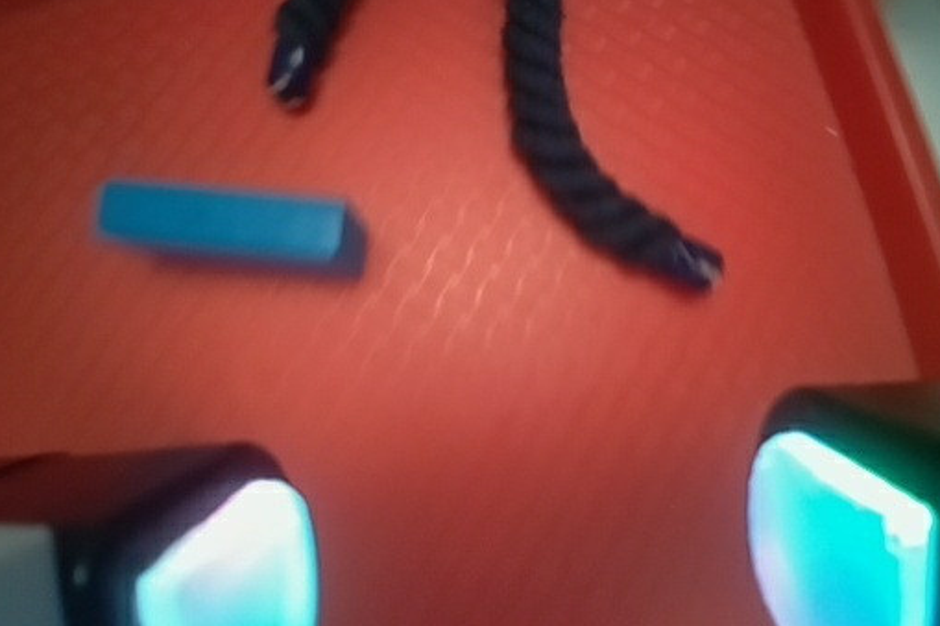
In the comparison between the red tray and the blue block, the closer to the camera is the blue block.
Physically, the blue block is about 6 centimeters in length.
